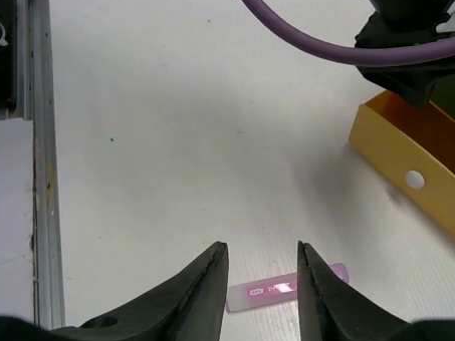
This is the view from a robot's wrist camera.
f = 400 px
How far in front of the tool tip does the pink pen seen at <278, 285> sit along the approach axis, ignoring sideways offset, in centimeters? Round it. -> About 10 cm.
